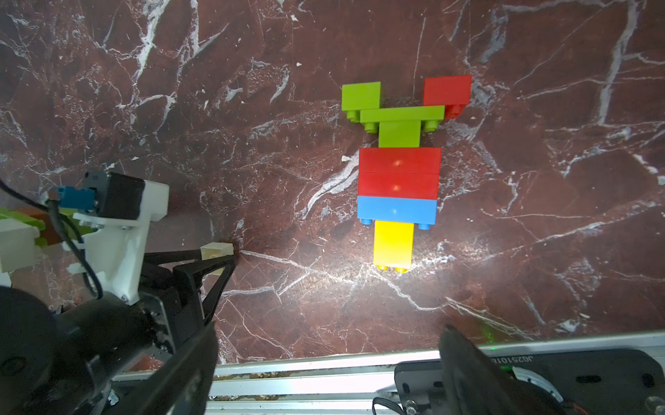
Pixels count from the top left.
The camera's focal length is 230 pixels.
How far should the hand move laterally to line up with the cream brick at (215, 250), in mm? 135 mm left.
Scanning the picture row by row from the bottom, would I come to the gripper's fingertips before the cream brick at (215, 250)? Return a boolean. True.
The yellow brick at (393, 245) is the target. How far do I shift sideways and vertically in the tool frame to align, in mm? 56 mm right and 32 mm down.
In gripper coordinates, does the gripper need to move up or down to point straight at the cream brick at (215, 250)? Down.
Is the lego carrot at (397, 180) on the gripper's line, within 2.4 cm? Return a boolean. False
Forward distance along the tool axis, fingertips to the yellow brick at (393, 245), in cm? 10.4 cm.
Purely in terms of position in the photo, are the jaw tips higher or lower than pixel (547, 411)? Higher.
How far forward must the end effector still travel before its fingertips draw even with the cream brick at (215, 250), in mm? 163 mm.
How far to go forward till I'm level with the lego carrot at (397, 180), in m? 0.118 m.
